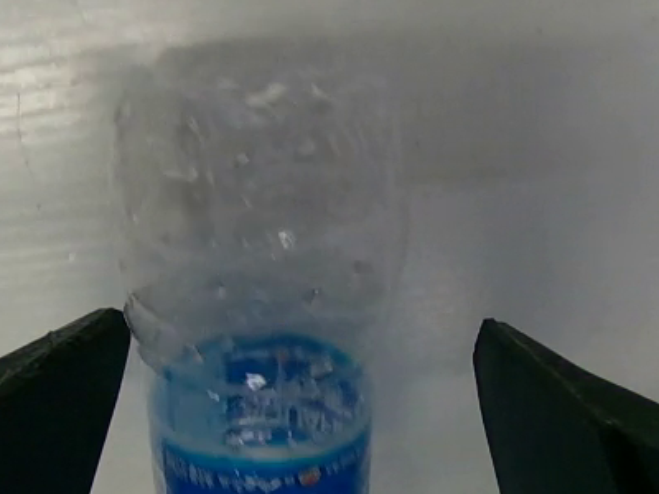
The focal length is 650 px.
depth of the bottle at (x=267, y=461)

Estimated at 14 centimetres.

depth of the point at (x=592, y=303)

Estimated at 20 centimetres.

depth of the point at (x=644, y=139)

Estimated at 18 centimetres.

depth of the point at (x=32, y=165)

Estimated at 16 centimetres.

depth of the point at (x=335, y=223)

Estimated at 18 centimetres.

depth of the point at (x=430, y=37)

Estimated at 16 centimetres.

